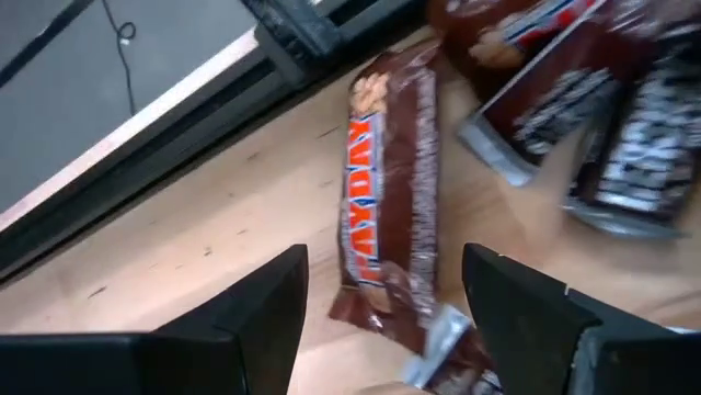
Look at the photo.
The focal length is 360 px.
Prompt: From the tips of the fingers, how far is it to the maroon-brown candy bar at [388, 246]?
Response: 5 millimetres

